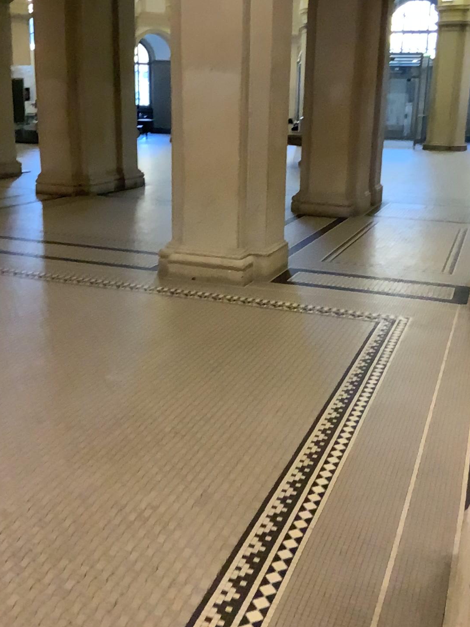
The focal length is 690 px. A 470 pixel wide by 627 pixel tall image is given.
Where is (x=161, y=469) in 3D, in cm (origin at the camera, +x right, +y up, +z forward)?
(-30, -64, 291)

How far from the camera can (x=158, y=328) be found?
15.1 ft

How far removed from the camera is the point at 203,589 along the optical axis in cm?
220

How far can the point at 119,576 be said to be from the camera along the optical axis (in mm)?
2255

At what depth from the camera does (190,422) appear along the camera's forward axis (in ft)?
10.9

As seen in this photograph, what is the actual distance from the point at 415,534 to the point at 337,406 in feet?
3.51

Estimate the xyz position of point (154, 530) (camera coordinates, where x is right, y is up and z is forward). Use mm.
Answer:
(-280, -761, 2494)

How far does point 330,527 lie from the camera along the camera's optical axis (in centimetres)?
253

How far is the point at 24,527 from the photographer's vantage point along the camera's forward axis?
2494 mm

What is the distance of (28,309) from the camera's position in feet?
16.0

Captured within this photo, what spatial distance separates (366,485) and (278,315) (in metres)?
2.22

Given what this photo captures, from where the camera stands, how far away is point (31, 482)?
9.12ft

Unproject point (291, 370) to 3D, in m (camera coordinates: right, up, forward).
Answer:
(0.32, -0.33, 3.95)

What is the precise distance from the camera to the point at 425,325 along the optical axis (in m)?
4.66

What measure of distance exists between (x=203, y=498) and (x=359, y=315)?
2.49 m
